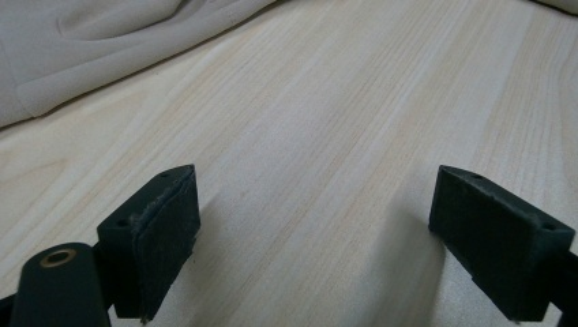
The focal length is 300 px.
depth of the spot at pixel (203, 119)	0.13 meters
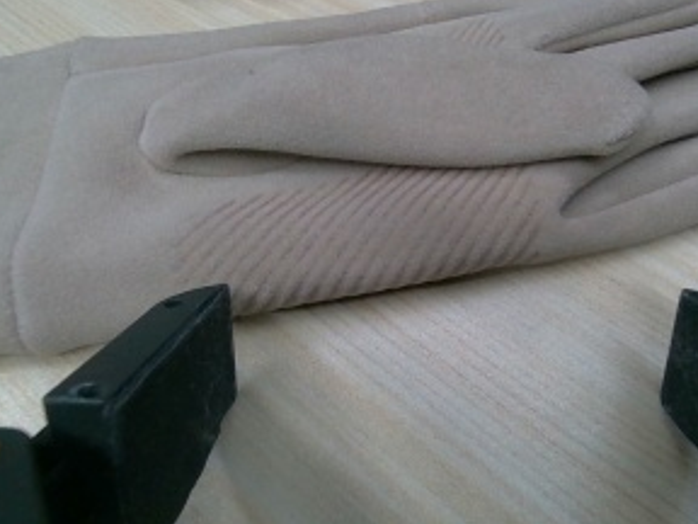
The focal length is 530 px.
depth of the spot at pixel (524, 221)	0.10 meters
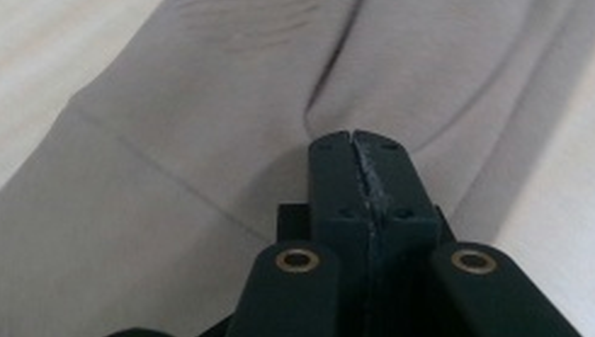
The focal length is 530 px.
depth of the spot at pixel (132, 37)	0.13 meters
